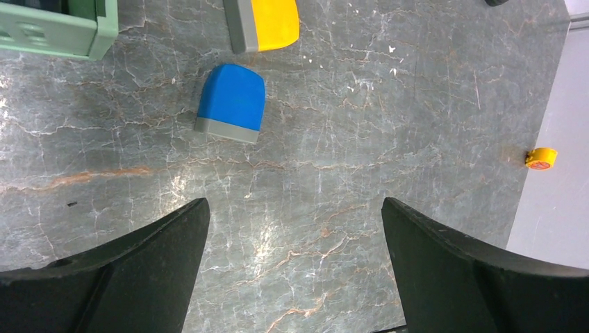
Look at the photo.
Input: will need to grip the blue eraser, how wide is it
Output: Approximately 4.4 cm.
Input: closer one? the blue eraser / the mint-green tray
Output: The mint-green tray.
Input: Please give distance of the mint-green tray at (23, 37) from the blue eraser at (234, 90).
Output: Approximately 10.9 cm.
